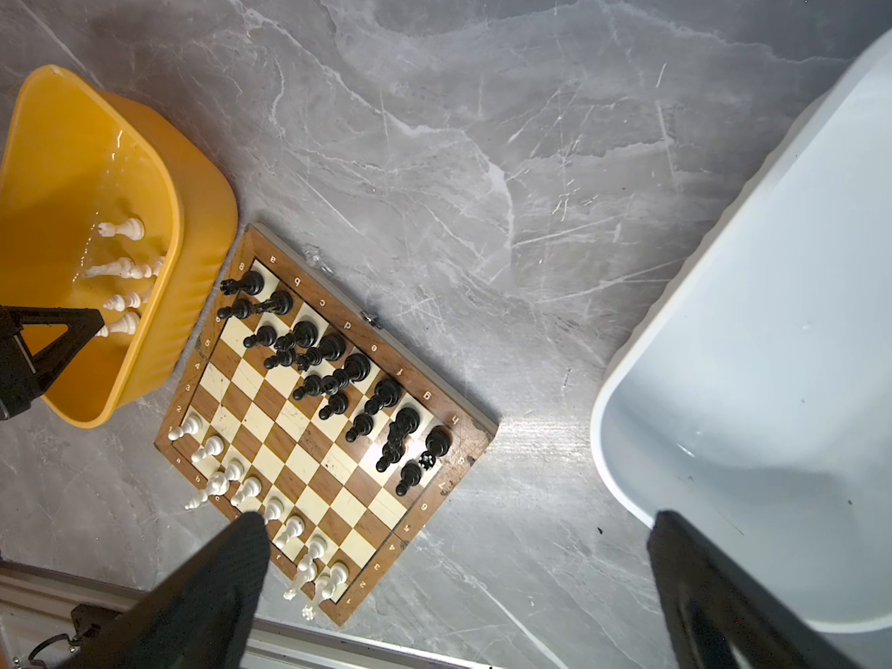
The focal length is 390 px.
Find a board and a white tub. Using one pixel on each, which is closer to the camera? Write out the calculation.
Board: at (315, 470), depth ≈ 32.7 cm
White tub: at (816, 401), depth ≈ 22.8 cm
Compare the depths: 22.8 < 32.7
Answer: white tub
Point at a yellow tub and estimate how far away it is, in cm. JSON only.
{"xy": [97, 162], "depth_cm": 33.8}
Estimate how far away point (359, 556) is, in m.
0.331
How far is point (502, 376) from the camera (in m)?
0.282
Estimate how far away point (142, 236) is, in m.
0.350
